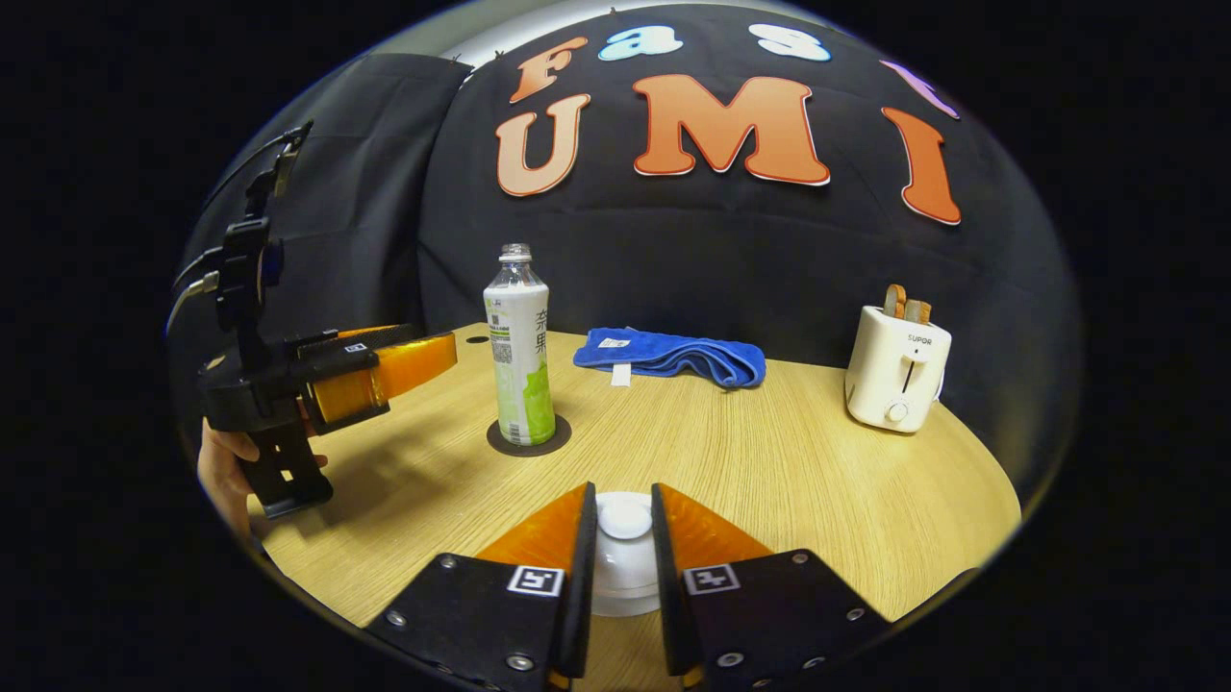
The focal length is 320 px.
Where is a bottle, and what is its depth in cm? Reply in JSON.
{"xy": [515, 294], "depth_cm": 23.8}
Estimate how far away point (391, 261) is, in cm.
69.2
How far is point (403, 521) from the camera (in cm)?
20.1
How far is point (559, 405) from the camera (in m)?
0.43
